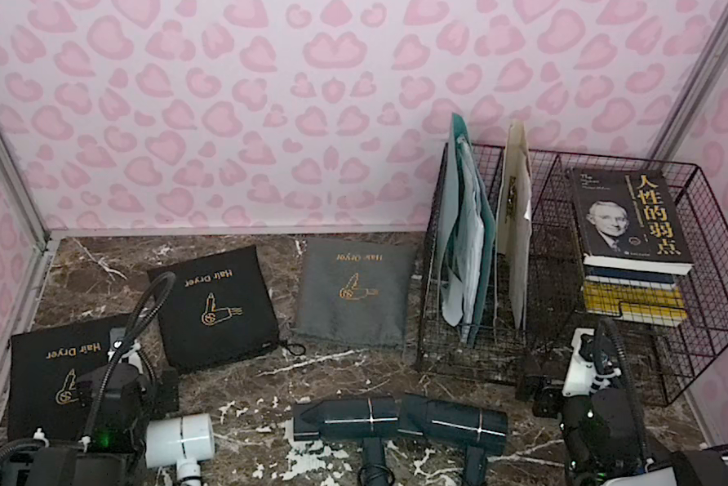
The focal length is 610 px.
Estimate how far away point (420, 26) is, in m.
0.96
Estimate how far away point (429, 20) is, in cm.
95.0
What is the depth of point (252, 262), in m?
1.18
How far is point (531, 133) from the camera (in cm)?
111.3
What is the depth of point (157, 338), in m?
1.08
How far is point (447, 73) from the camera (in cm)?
102.1
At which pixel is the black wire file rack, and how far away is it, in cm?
(616, 273), 88.8 cm
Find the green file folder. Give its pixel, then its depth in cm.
(468, 277), 92.1 cm
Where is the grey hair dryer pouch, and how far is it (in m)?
(349, 291), 1.135 m
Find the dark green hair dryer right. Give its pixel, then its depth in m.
(481, 428), 0.893 m
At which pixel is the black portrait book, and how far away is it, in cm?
(625, 220), 93.5 cm
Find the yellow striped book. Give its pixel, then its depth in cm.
(650, 296), 97.2 cm
